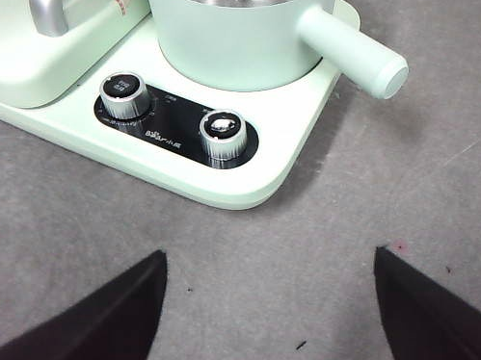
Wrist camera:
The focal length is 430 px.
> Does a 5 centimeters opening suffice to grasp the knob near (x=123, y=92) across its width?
yes
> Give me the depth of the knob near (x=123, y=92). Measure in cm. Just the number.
32.2
